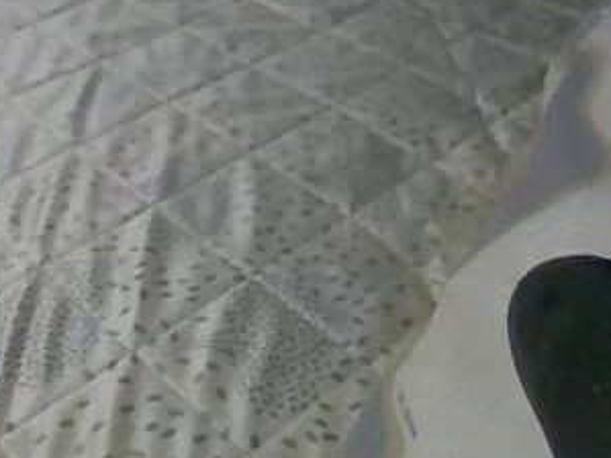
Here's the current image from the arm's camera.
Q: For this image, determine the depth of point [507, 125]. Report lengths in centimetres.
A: around 69.0 cm
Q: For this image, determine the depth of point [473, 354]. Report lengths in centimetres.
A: around 35.5 cm
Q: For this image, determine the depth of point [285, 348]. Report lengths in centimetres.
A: around 50.6 cm
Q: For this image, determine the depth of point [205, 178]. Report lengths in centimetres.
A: around 61.7 cm
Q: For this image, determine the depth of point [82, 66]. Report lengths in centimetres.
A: around 71.8 cm
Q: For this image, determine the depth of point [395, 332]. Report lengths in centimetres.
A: around 52.4 cm
